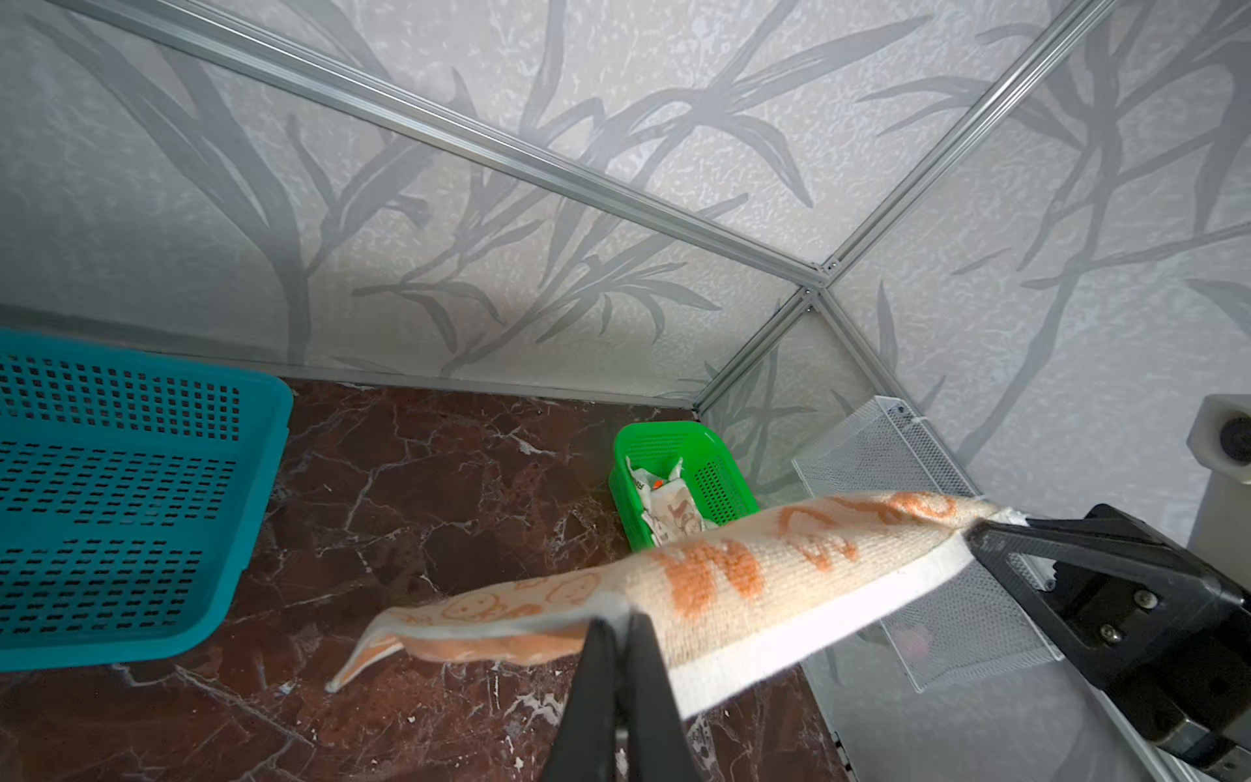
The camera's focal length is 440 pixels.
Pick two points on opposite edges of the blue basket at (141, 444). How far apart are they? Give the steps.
Actual size ≈ 27.3 cm
Opposite edges: (145, 354), (145, 659)
Size in pixels = 659 − 354 = 305 px
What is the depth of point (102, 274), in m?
0.474
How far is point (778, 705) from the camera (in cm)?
69.6
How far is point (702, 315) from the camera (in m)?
0.854
